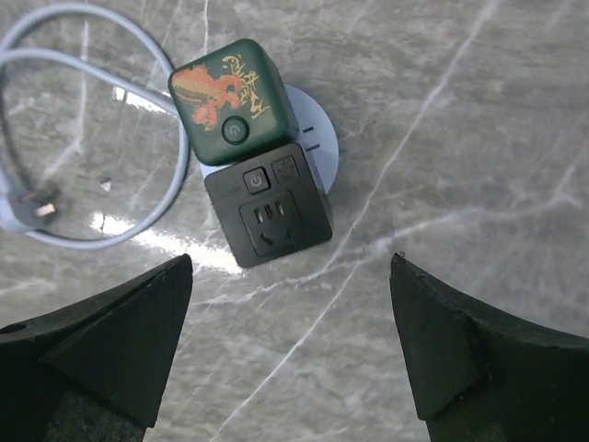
[request] what move in the camera's directions, left/right, up/down and forward/back, gets the black cube socket at (269, 202) to where the plug at (23, 212) is?
1) 207 millimetres left / 4 millimetres down / 88 millimetres forward 2) 207 millimetres right / 4 millimetres down / 88 millimetres forward
[reply] 1) 207 millimetres left / 4 millimetres down / 88 millimetres forward
[request] With the camera as the reference point, is the plug closer or farther than the green cube socket at (230, 97)?
1) closer 2) farther
[reply] 2) farther
[request] Going by the image alone, is the green cube socket at (230, 97) on the right or the left of the plug?
1) left 2) right
[reply] 2) right
[request] In image coordinates, must the plug move up or down to reach the green cube socket at (230, 97)?
1) down 2) up
[reply] 2) up
